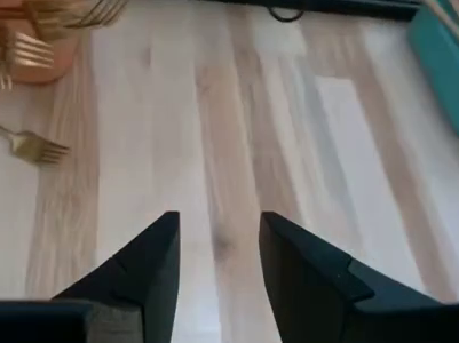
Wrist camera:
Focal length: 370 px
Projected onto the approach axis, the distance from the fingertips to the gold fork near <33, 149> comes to 19.0 cm.
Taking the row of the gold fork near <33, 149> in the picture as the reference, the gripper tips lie below it.
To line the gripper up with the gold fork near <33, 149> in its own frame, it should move 13.7 cm to the left and 4.0 cm down.
